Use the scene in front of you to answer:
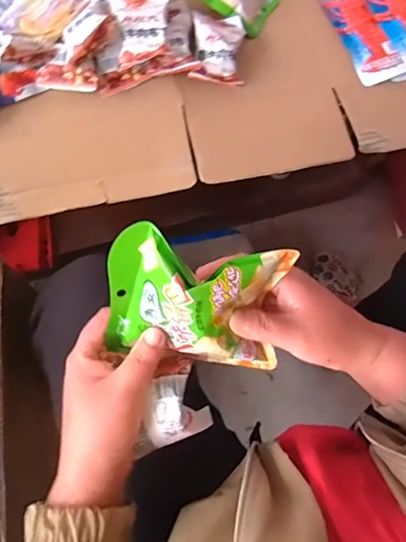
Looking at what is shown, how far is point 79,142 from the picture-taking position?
0.568 metres

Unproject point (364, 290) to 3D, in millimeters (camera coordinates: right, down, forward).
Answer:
(361, 37, 1037)

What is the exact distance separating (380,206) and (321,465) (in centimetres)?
79.3

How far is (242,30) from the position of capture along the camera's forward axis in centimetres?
59.9

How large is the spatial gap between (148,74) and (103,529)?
0.493 meters

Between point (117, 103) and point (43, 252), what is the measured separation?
0.401m

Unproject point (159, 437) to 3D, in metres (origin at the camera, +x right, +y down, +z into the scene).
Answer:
(-0.036, 0.129, 0.370)

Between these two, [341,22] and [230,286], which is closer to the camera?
[230,286]

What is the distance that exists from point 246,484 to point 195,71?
1.544 feet

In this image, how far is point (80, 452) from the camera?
34.2 centimetres

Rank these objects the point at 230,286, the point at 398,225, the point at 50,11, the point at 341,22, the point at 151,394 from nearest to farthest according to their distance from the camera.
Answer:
the point at 230,286 < the point at 151,394 < the point at 50,11 < the point at 341,22 < the point at 398,225

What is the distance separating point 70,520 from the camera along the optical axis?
325 millimetres

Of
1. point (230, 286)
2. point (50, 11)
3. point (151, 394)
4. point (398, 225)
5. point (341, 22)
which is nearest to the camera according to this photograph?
point (230, 286)

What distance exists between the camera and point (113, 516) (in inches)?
13.39

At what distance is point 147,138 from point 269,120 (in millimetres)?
171

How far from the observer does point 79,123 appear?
0.567 meters

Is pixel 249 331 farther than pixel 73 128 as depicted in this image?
No

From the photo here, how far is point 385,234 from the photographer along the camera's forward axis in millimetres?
1036

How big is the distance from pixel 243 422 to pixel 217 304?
688mm

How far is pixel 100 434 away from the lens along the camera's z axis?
339 millimetres

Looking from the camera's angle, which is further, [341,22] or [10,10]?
[341,22]

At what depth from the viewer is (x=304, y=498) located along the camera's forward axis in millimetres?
328

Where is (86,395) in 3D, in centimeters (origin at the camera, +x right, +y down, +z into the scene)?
(-8.8, 9.1, 34.6)
